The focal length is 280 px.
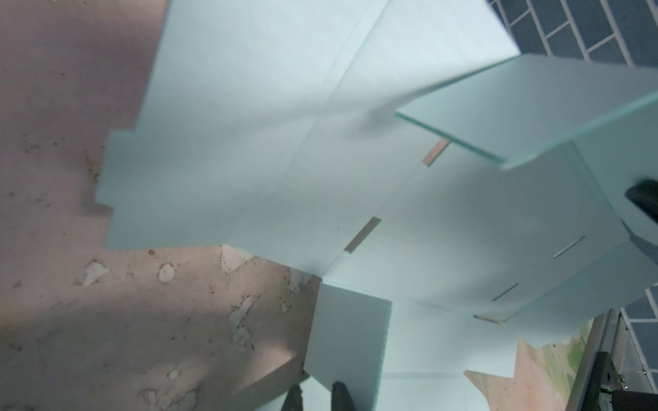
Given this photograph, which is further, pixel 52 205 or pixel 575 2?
pixel 575 2

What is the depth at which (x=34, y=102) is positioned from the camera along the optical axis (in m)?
0.103

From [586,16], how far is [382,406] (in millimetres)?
726

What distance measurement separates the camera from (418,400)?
158 millimetres

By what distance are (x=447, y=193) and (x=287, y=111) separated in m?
0.067

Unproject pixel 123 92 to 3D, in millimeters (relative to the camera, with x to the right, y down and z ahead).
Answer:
(-91, -46, 123)

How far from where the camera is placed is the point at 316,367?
113 millimetres

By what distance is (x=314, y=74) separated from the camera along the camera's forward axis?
0.072 m

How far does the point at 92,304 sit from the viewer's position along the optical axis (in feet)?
0.300

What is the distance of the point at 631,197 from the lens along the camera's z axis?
0.349ft

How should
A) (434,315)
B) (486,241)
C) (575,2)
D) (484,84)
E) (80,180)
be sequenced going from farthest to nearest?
(575,2)
(434,315)
(486,241)
(80,180)
(484,84)

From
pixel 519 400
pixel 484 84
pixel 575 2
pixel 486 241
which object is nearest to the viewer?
pixel 484 84

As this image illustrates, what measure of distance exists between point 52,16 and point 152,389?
14.5 centimetres

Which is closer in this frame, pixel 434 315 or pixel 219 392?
pixel 219 392

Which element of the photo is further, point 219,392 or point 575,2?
point 575,2

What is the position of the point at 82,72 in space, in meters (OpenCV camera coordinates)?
(-0.102, -0.051, 0.116)

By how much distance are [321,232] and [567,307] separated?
0.653 ft

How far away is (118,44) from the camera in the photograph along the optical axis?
0.129 m

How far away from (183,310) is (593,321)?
23.84 inches

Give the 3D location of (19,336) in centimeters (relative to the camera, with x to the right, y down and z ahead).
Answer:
(-9.7, 3.8, 7.8)

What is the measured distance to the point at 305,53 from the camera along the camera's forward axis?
68 millimetres

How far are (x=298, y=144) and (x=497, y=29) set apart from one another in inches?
2.26

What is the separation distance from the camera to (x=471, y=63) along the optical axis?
0.081 m
